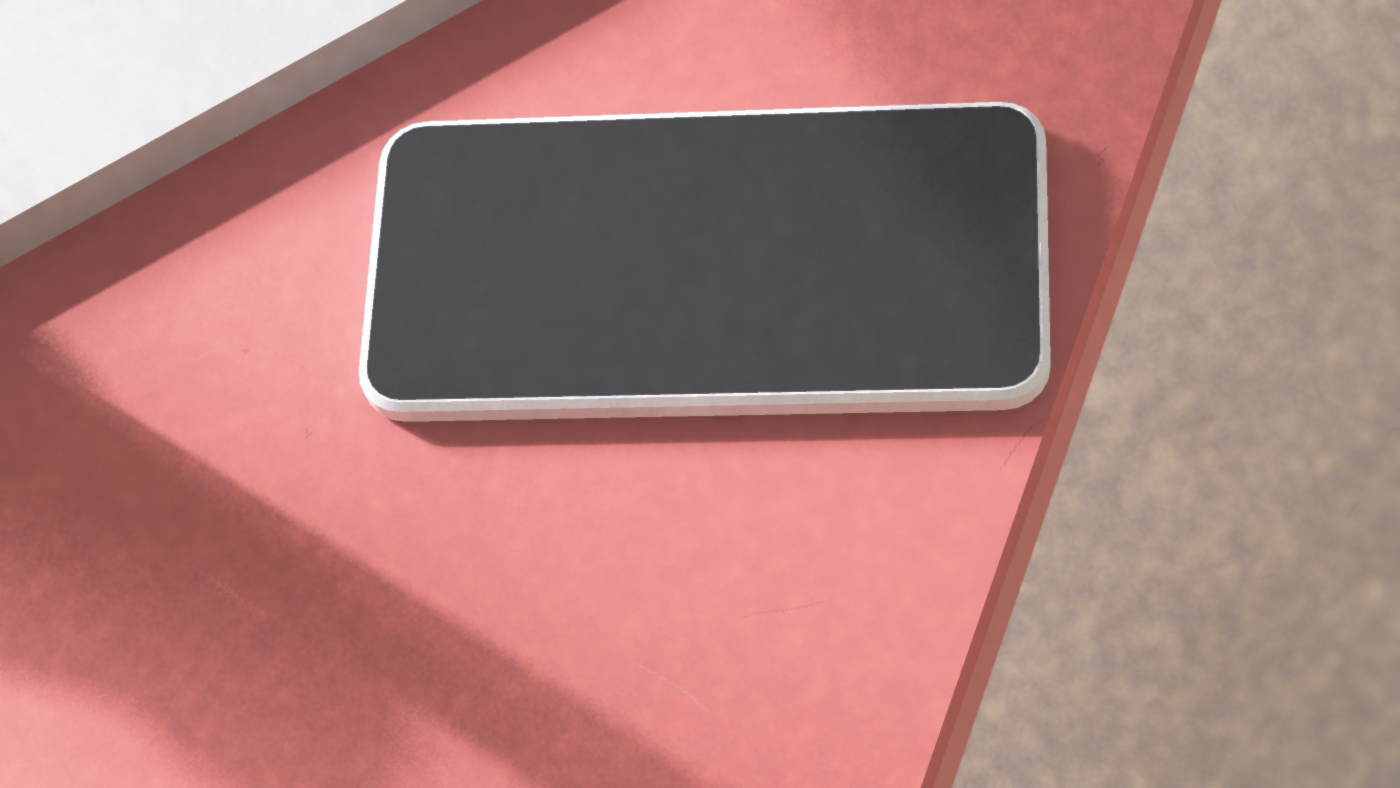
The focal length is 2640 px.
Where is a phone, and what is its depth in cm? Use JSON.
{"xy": [710, 264], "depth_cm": 54.8}
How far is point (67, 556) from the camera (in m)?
0.549
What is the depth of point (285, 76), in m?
0.578
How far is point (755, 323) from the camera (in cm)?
54.1
